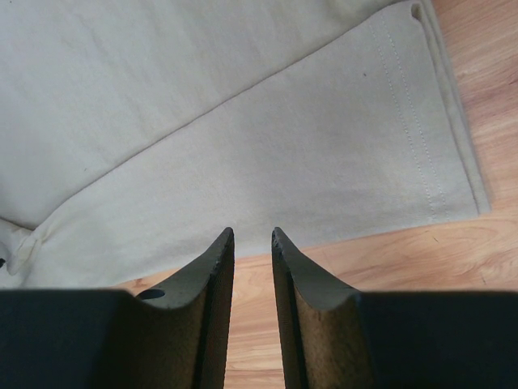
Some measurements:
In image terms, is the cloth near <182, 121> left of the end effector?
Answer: yes
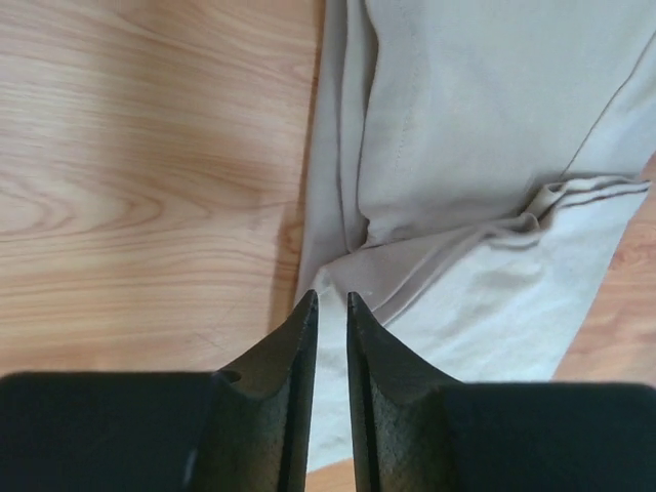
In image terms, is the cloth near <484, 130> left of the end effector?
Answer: no
